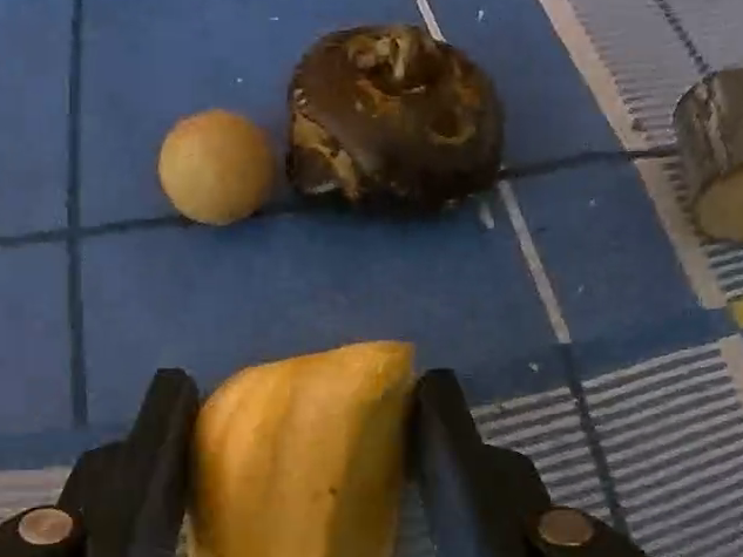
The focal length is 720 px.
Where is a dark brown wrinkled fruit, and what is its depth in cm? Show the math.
Pixel: (394, 120)
Edges: (290, 114), (502, 120)
Apparent size = √((502 − 290)² + (120 − 114)²) = 212 px
Actual size ≈ 4.4 cm
Depth = focal length × actual size ÷ apparent size = 720 × 4.4 ÷ 212 = 14.9 cm
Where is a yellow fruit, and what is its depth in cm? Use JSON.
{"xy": [296, 475], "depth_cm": 9.1}
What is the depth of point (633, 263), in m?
0.146
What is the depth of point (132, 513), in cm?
7.9
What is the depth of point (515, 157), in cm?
16.2
